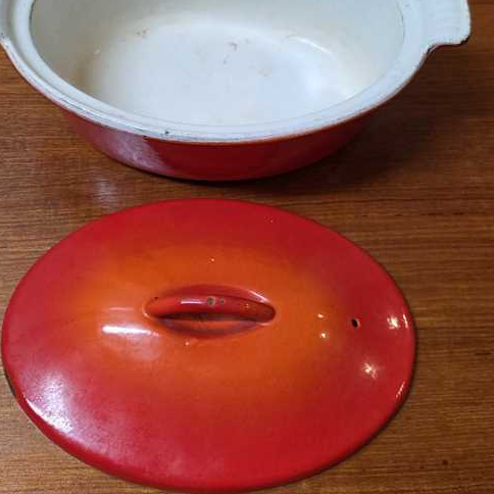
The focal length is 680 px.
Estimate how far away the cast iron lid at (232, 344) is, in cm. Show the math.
Endpoints: (0, 344), (414, 344)
Actual span ≈ 26.1 cm
Span in pixels = 414 - 0 = 414 px
Depth = focal length × actual span / span in pixels = 680 × 26.1 / 414 = 42.9 cm
